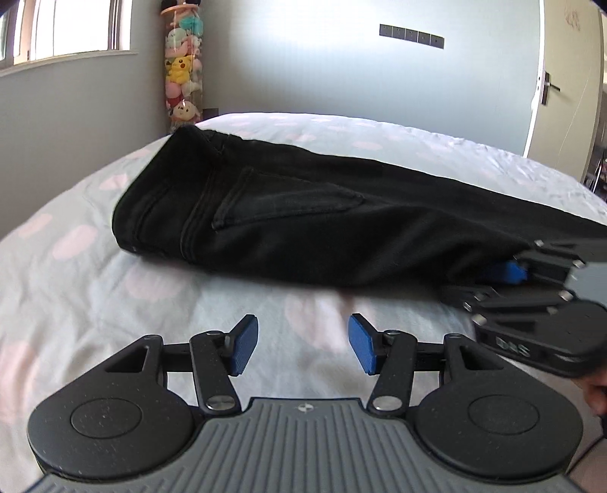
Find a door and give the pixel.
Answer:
[562, 94]

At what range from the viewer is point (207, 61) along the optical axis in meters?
1.553

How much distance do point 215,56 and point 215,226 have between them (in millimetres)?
1971

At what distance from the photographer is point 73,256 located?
0.732 feet

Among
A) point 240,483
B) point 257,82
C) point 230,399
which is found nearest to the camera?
point 240,483

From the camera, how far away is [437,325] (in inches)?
7.33

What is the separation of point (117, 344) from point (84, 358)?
0.029 metres

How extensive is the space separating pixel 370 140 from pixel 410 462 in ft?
2.300

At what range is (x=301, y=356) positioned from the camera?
16.3 centimetres

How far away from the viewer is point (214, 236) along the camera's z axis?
0.638 ft

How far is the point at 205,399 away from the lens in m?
0.061

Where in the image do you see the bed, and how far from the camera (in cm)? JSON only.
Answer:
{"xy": [94, 296], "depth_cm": 18.4}

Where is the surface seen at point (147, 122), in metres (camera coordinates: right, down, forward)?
(-1.007, -0.828, 1.448)

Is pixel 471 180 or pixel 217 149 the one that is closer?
pixel 217 149

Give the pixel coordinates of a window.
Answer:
(68, 26)

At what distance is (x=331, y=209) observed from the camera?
0.215 m

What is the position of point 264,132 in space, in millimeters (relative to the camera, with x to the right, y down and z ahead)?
(-102, -293, 642)

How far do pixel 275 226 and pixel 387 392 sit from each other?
151 millimetres

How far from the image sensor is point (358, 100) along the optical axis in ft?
5.243

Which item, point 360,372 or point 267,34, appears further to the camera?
point 267,34
